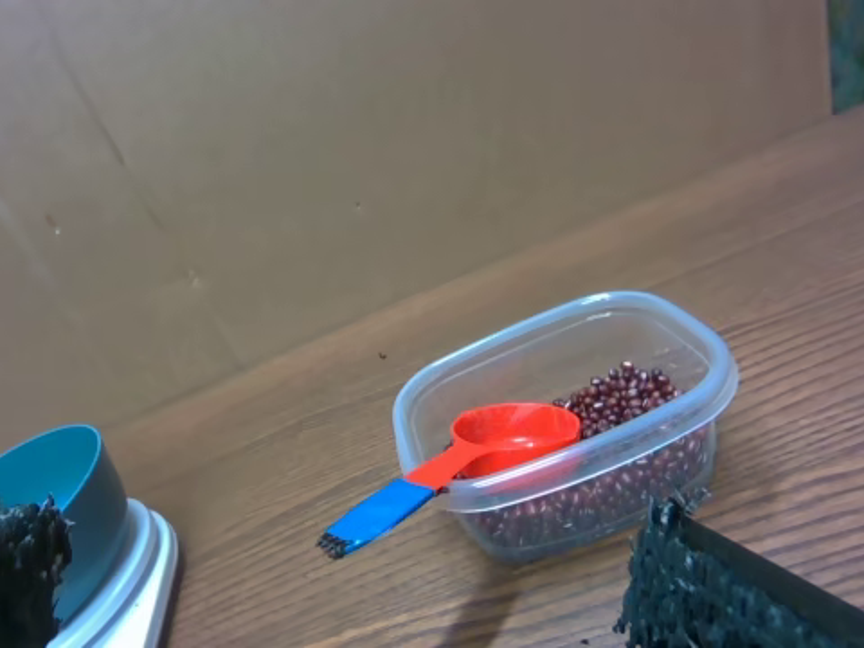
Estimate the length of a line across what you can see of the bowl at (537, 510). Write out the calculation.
Physical span ~ 12.1 cm
Edges: (527, 319), (617, 529)
Span in the image = sqrt((617 - 527)**2 + (529 - 319)**2) = 228 px
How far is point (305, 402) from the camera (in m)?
0.53
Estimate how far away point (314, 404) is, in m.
0.52
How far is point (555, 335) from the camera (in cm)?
33.8
